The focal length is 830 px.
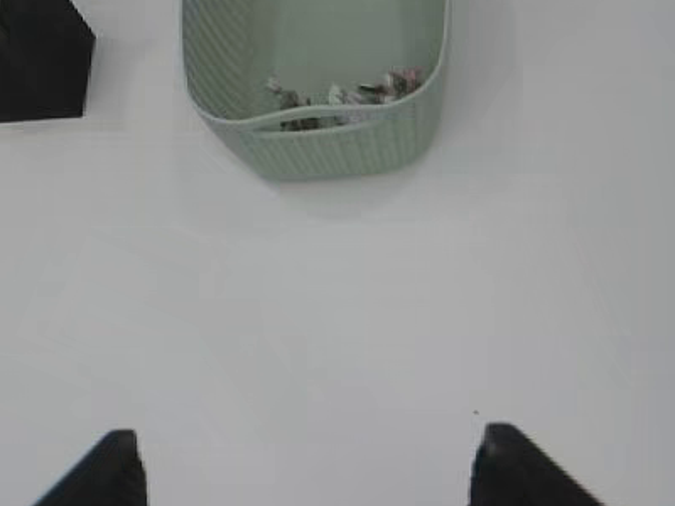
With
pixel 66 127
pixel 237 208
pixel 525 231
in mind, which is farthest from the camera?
pixel 66 127

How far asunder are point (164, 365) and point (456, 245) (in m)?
0.192

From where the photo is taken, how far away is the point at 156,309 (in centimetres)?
52.0

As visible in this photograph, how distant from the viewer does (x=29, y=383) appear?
515 mm

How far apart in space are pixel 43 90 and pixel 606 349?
39.8 centimetres

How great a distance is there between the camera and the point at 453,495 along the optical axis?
17.47 inches

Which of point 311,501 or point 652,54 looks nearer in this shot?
point 311,501

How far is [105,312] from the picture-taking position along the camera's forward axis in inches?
20.67

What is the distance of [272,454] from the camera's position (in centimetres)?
47.0

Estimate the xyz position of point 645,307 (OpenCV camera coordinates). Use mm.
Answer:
(170, 31, 465)

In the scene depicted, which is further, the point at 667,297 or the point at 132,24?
the point at 132,24

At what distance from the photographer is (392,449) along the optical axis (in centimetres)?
45.9

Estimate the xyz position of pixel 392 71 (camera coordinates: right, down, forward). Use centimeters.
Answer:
(3.5, -11.5, 53.1)

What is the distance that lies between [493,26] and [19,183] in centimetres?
34.1

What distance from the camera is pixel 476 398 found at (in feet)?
1.515

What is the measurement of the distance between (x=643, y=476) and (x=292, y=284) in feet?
0.731

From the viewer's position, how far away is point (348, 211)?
0.522 m

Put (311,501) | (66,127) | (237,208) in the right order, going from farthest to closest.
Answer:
(66,127) > (237,208) > (311,501)

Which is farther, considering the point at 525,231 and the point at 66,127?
the point at 66,127

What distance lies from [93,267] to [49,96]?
0.126 meters

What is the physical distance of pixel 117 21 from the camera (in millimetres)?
617

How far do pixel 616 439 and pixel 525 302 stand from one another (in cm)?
8.8

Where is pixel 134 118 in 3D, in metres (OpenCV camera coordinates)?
(-0.143, -0.094, 0.580)
